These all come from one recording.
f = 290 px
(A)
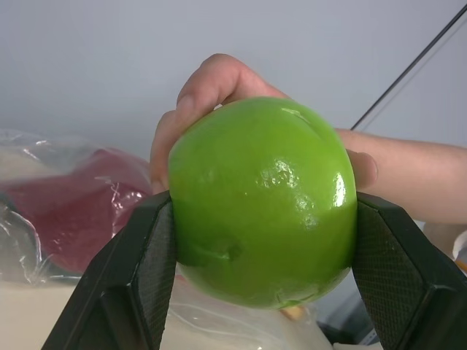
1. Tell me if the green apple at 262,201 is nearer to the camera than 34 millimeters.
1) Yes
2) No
2)
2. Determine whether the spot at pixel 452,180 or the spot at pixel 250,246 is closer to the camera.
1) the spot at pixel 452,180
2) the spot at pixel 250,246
2)
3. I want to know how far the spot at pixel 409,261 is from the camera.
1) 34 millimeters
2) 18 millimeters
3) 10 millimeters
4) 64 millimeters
4)
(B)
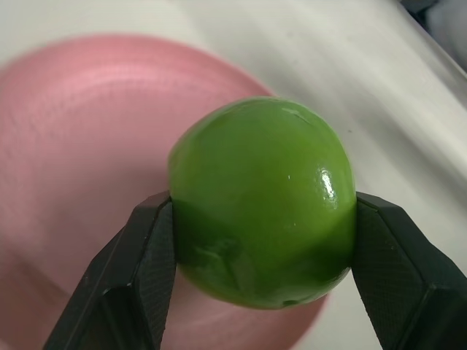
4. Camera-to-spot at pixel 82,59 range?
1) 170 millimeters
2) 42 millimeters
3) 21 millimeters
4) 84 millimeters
1)
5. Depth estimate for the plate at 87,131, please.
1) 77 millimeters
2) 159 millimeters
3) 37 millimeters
2)
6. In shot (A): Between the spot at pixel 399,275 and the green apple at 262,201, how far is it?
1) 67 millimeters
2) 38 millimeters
2)
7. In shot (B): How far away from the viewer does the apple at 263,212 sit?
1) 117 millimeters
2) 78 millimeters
2)
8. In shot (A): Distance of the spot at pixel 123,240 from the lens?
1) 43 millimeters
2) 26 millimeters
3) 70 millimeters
3)
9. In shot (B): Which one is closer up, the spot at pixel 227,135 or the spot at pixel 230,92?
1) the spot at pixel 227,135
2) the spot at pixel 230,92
1)
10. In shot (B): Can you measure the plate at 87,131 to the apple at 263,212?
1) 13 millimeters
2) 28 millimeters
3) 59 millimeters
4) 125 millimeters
4)
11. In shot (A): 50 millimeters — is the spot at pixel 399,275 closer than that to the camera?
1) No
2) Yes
1)
